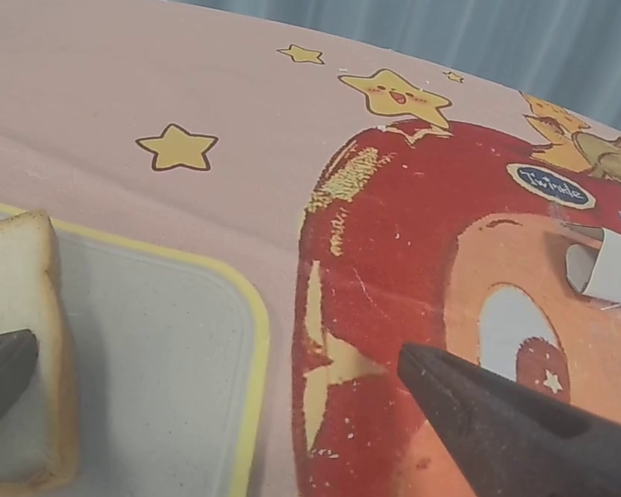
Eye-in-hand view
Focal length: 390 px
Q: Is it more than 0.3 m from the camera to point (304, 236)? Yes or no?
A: no
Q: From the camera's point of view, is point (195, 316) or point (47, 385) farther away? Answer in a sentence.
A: Measured from the camera, the farther of point (47, 385) and point (195, 316) is point (195, 316).
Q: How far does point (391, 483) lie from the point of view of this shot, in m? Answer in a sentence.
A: The image puts point (391, 483) at a depth of 0.101 m.
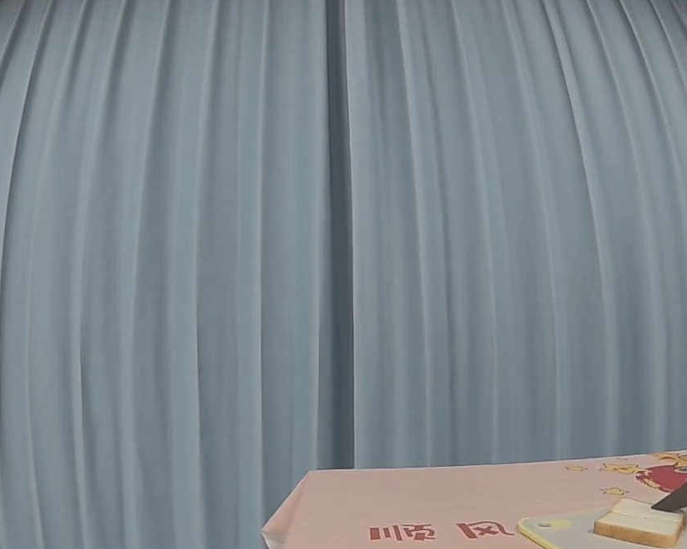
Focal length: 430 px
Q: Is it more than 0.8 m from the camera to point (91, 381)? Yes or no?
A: yes
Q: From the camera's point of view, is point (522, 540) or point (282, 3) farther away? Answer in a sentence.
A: Measured from the camera, the farther of point (282, 3) and point (522, 540) is point (282, 3).
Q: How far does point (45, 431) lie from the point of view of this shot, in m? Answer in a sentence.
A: The image puts point (45, 431) at a depth of 1.123 m.
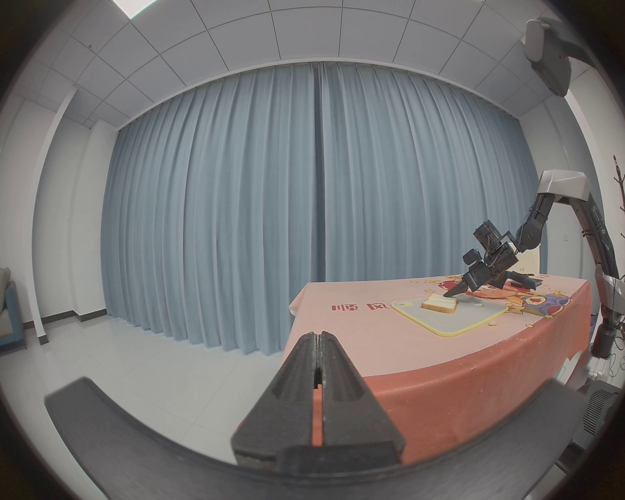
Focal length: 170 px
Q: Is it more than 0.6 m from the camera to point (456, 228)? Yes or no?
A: yes
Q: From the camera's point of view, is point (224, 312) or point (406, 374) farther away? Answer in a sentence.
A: Measured from the camera, the farther of point (406, 374) and point (224, 312) is point (224, 312).
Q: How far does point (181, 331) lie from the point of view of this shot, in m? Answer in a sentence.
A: The image puts point (181, 331) at a depth of 1.297 m.
